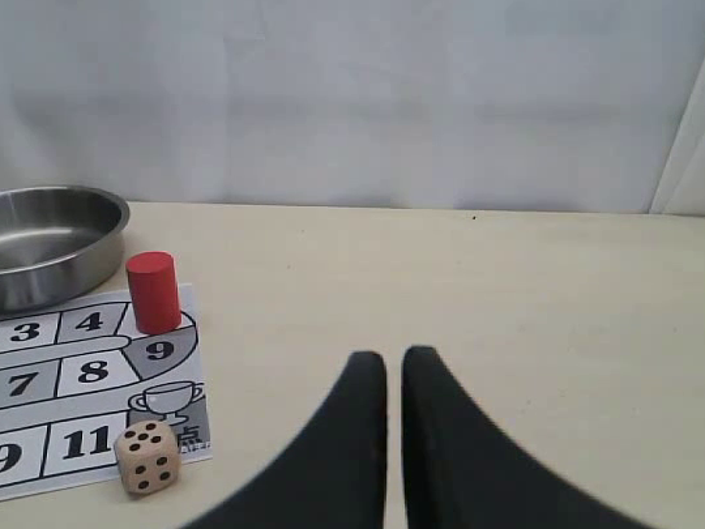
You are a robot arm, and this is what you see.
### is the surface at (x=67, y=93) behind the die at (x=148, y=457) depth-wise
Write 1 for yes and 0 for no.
1

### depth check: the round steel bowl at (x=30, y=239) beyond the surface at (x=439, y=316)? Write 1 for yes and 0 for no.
1

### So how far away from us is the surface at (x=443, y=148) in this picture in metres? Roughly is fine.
0.69 metres

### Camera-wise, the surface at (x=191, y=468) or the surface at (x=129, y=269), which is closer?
The surface at (x=191, y=468)

